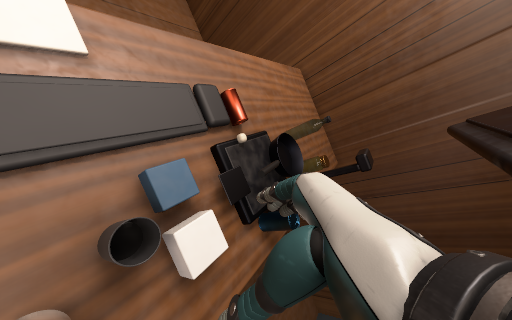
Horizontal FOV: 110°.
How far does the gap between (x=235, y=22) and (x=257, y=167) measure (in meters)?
1.53

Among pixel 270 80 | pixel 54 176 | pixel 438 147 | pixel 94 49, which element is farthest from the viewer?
pixel 438 147

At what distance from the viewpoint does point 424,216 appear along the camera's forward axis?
3.822 ft

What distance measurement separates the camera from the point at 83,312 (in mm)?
279

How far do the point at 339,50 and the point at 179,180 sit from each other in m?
1.30

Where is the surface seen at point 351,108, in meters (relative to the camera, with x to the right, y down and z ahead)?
(0.648, -0.349, 1.231)

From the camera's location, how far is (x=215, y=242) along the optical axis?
1.327ft

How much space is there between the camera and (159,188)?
361 mm

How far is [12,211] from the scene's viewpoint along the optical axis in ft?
0.84

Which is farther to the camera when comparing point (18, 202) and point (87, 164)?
point (87, 164)

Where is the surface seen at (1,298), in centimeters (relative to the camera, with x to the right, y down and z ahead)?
(-32.6, 17.8, 23.3)

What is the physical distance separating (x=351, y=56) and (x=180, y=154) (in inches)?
48.58

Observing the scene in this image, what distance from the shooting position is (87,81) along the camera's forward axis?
1.149 ft

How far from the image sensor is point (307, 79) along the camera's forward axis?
134.1 centimetres

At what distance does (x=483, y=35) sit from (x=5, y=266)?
5.509ft

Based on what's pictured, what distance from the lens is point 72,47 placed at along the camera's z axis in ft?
1.16

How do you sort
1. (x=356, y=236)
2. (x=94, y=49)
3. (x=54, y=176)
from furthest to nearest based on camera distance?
(x=94, y=49)
(x=54, y=176)
(x=356, y=236)

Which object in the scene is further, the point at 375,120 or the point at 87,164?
the point at 375,120

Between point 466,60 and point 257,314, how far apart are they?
142.3cm

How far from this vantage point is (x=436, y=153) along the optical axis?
1.05m

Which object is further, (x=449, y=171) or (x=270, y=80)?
(x=449, y=171)

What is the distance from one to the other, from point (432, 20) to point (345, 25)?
41.7cm

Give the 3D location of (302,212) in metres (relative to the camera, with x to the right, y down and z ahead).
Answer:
(0.029, 0.033, 0.115)
